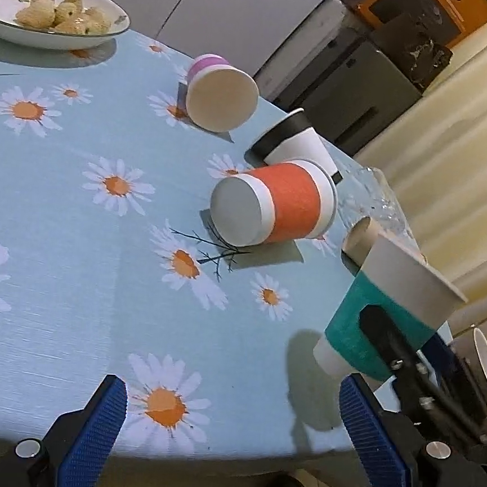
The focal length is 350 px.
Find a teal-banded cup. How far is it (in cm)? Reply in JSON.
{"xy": [394, 278], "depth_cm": 18.0}
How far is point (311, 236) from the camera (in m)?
0.302
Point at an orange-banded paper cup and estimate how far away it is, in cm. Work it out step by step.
Pixel: (282, 202)
Edge pixels: (268, 166), (277, 241)
Size in the image = sqrt((277 - 268)^2 + (241 - 166)^2) = 76 px
Physical size: about 5.9 cm
Depth = focal length * physical size / size in the image = 350 * 5.9 / 76 = 27.2 cm
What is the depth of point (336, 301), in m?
0.330
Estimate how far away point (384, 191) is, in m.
0.399
